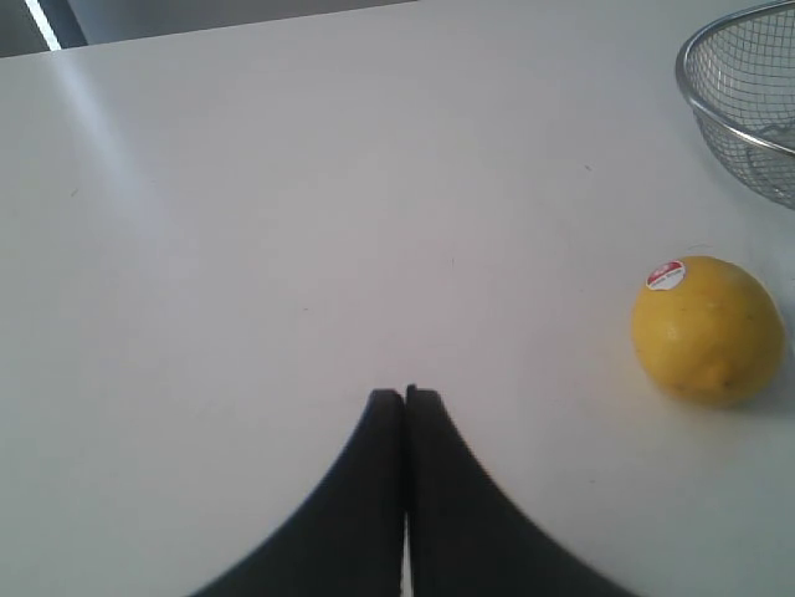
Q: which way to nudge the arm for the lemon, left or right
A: right
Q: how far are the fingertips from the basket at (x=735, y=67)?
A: 0.403 m
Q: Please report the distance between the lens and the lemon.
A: 0.241 m
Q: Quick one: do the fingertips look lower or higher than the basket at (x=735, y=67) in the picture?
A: lower
